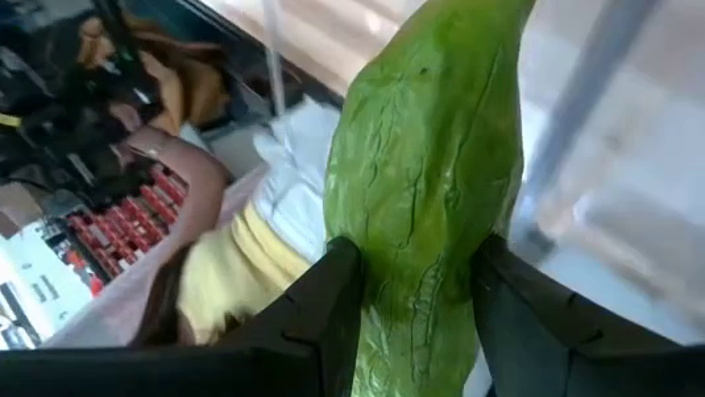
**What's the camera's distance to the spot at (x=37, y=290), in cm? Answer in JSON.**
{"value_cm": 190.8}

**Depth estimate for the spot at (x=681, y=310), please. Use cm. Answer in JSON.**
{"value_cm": 25.9}

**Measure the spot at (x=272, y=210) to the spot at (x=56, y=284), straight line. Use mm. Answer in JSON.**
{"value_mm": 1730}

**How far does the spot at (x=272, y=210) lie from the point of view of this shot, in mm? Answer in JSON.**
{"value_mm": 695}

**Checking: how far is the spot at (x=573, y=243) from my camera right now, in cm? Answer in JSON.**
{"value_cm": 29.7}

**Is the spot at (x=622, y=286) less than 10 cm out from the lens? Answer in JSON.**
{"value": false}

